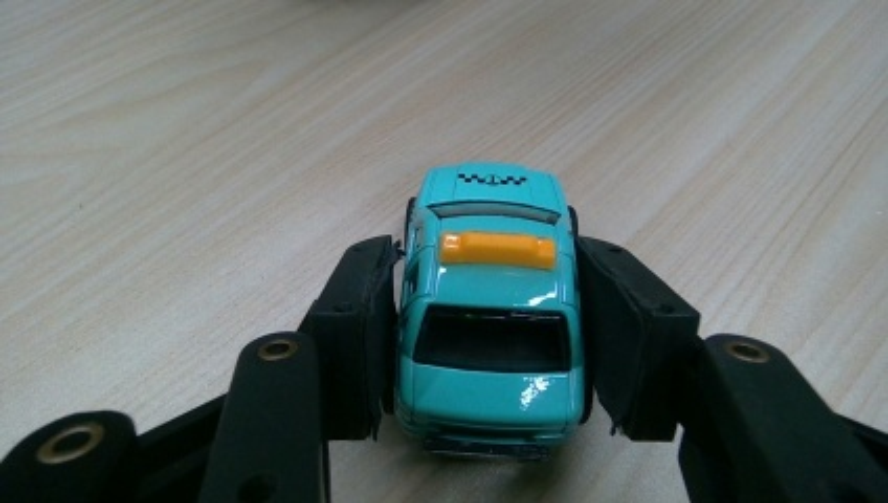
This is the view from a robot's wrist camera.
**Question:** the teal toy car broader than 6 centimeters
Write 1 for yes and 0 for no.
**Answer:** 0

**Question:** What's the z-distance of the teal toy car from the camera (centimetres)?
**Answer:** Depth: 7.3 centimeters.

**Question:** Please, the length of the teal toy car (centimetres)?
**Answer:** I'd guess 5.7 centimeters.

